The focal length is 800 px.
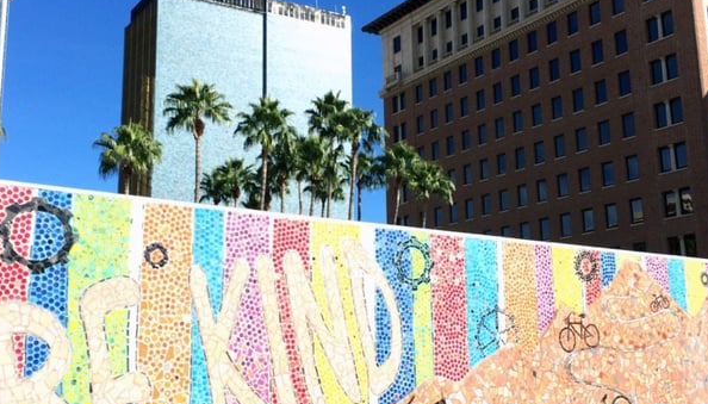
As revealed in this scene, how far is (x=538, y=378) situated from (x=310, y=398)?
196 inches

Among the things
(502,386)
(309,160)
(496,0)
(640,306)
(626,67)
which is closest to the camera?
(502,386)

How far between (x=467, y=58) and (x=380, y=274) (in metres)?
64.2

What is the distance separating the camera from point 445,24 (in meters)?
79.3

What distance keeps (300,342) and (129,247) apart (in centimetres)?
310

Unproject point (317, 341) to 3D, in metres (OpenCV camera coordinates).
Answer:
(-0.58, 2.21, 12.67)

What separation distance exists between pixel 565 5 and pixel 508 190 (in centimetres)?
1594

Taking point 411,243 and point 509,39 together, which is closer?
point 411,243

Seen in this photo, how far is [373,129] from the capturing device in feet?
157

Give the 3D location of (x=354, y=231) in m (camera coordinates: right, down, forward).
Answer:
(0.01, 0.50, 13.48)

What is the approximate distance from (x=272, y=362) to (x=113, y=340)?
8.18 feet

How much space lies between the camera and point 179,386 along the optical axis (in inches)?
441

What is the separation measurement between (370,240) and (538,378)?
4407mm

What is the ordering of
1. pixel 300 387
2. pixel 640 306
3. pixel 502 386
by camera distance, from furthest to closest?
pixel 640 306
pixel 502 386
pixel 300 387

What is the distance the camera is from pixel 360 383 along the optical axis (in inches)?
510

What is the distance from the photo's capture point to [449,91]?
253 ft

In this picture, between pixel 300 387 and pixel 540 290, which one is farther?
pixel 540 290

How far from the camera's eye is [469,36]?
7579cm

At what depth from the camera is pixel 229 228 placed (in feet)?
40.0

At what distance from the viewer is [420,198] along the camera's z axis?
59194 millimetres

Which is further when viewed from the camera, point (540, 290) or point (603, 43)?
point (603, 43)

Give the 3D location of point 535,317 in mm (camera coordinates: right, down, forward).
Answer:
(3494, 2225, 15510)

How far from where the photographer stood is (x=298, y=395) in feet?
40.2
